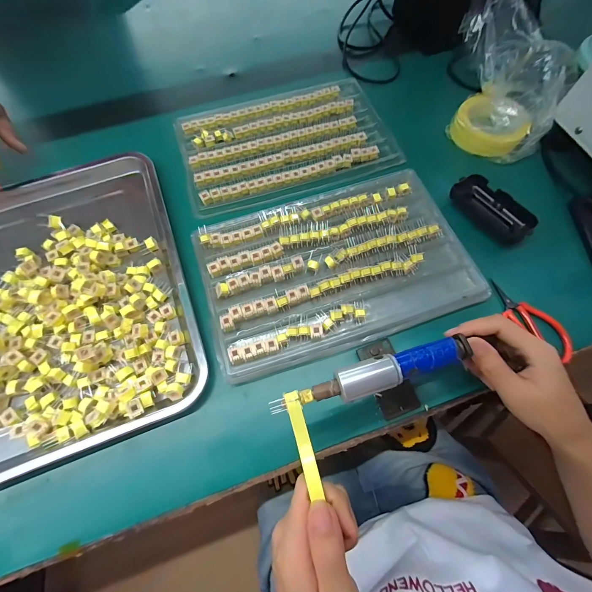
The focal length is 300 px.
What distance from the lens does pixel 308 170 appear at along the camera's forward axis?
438mm

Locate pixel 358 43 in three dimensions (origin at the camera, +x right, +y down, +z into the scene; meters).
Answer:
(0.122, -0.490, 0.580)

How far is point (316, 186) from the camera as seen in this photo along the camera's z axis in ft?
1.463

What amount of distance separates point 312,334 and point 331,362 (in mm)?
48

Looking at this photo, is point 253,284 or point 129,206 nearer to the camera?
point 253,284

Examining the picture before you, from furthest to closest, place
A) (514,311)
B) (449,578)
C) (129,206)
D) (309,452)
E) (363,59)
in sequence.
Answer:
(363,59) > (129,206) > (514,311) > (449,578) > (309,452)

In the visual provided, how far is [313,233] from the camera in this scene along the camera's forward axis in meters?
0.382

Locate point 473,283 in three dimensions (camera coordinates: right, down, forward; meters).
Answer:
(0.215, -0.016, 0.361)

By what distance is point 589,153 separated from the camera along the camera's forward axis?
0.404 metres

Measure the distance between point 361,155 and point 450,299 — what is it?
24.9cm

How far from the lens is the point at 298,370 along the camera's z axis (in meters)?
0.350

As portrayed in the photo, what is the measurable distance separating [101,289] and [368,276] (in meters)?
0.318

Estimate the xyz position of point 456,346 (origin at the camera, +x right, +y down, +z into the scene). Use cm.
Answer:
(12.1, 3.8, 22.6)

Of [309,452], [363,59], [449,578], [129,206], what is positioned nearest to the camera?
[309,452]

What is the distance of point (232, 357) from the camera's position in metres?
0.319

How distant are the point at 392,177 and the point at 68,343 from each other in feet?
1.501

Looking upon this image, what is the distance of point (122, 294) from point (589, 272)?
58.7 cm

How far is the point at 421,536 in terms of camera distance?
0.335m

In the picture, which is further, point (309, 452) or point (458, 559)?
point (458, 559)

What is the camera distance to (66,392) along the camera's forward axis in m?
0.325

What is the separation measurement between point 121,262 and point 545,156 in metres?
0.623

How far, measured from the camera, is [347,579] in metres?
0.188

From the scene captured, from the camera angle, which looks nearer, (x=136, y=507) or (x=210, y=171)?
(x=136, y=507)
